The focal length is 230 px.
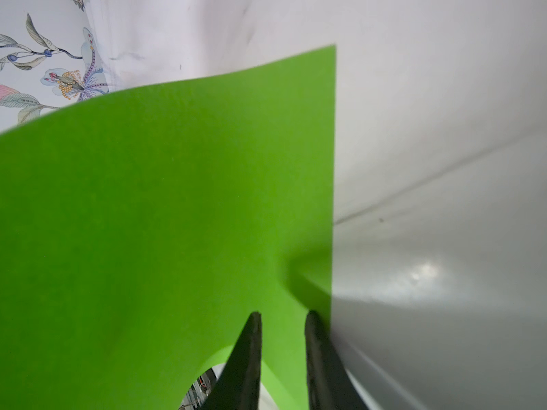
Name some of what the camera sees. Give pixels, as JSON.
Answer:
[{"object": "sheet", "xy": [140, 212]}]

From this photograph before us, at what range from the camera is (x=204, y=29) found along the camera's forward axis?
99mm

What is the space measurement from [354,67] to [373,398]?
9.8 cm

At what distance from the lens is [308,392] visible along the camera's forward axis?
85 mm

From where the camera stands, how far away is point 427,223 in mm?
48

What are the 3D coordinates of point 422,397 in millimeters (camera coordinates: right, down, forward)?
(41, 49, 64)

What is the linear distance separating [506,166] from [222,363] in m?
0.15

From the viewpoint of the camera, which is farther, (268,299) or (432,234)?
(268,299)

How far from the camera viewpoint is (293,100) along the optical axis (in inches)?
2.67

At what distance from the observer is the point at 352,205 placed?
0.06 metres

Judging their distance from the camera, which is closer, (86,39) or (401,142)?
(401,142)

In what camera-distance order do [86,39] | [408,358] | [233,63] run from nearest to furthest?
[408,358]
[233,63]
[86,39]

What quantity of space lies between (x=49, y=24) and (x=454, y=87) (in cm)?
75.8

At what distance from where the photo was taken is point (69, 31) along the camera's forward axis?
50.5 centimetres

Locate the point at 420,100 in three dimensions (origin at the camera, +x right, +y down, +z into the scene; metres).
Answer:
(0.028, -0.019, 0.042)

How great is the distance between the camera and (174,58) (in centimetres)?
13.8

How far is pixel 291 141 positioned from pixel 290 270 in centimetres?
5.0

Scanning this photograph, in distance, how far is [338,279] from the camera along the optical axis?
3.02 inches
